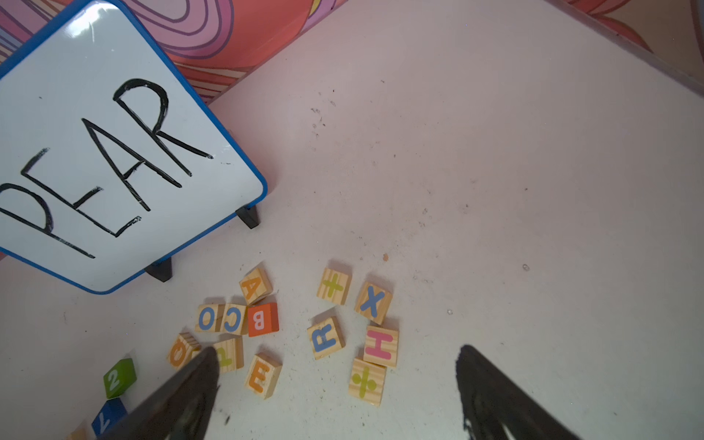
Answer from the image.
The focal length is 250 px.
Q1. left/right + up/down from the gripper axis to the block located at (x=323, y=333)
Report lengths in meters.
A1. The sideways and vertical offset from the gripper's axis to the block located at (x=323, y=333) is 0.020 m left and 0.124 m down.

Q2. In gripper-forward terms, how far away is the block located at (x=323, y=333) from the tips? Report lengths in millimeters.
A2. For the fingertips to be even with the block located at (x=323, y=333), the arm must advance 116 mm.

